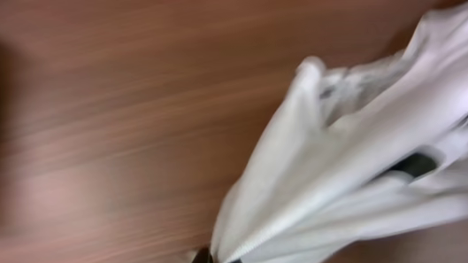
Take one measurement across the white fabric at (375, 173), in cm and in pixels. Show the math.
Physical span ≈ 17.6 cm
Edges: (334, 69), (399, 232)
Span in the image = sqrt((399 - 334)^2 + (232 - 69)^2) = 175 px
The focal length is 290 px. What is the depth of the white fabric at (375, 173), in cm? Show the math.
Depth = focal length * physical span / span in the image = 290 * 17.6 / 175 = 29.2 cm
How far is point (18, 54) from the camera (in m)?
0.287
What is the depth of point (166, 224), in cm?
28.1
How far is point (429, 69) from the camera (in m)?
0.284
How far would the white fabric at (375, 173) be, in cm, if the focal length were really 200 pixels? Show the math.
Depth = focal length * physical span / span in the image = 200 * 17.6 / 175 = 20.1 cm
